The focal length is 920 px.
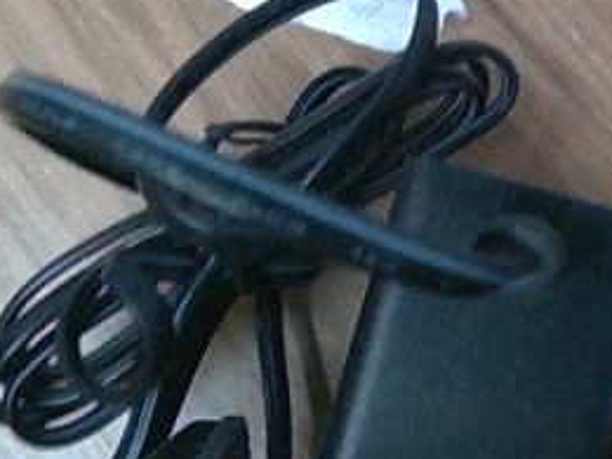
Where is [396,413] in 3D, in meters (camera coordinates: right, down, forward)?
(0.008, 0.016, 0.081)

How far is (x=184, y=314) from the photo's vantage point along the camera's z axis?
0.328ft

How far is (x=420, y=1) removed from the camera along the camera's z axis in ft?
0.367

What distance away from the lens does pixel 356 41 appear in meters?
0.120

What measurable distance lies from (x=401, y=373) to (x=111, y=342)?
0.042 metres

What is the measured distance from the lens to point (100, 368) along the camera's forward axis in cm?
10.8

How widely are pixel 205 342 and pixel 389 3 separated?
1.95 inches

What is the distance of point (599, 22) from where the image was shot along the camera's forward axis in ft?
0.377

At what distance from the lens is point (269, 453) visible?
0.373 ft

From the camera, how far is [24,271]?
12.5 cm

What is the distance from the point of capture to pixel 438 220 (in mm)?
83

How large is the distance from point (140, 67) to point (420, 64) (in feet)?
0.136

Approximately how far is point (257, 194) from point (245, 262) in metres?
0.019

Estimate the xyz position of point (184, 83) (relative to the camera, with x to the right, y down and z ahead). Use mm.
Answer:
(-15, -18, 116)

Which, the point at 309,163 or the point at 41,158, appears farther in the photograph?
the point at 41,158

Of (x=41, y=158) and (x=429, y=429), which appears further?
(x=41, y=158)

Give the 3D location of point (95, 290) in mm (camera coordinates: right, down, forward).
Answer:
(-22, 6, 102)

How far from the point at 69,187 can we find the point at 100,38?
0.020 meters

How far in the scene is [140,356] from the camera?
0.109 metres

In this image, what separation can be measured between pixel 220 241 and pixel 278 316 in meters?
0.028
